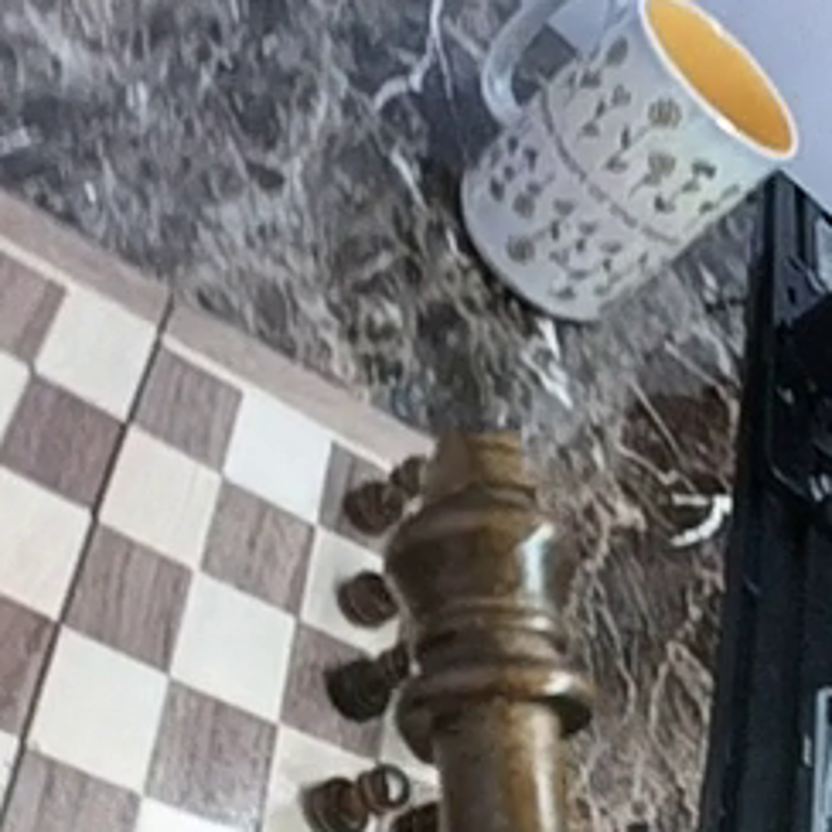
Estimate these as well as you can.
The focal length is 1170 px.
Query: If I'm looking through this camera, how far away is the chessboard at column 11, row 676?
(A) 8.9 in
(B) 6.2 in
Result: A
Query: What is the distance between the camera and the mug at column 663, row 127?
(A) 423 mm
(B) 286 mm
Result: A
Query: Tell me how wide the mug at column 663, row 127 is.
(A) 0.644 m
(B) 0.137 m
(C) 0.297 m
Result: B
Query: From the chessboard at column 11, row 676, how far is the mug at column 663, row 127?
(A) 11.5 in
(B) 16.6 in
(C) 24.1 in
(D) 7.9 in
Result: A
